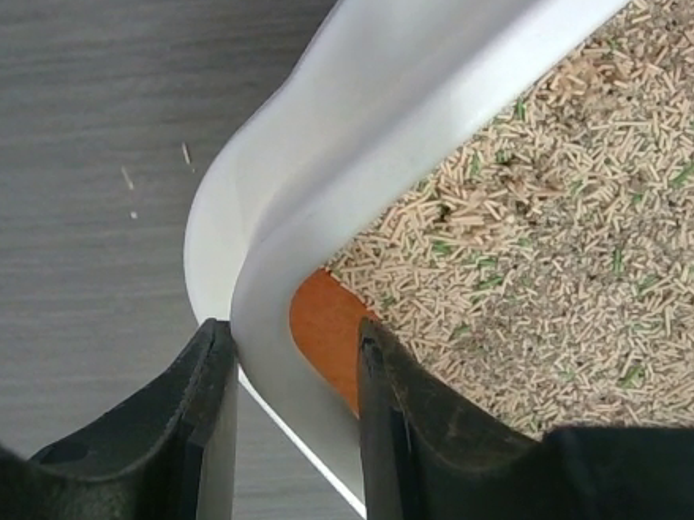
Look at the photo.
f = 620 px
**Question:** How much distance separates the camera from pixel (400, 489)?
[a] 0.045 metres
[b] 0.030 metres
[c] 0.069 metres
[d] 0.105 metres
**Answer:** [c] 0.069 metres

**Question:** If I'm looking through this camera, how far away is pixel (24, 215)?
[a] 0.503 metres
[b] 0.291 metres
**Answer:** [b] 0.291 metres

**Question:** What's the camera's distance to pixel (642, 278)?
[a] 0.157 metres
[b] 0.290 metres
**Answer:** [b] 0.290 metres

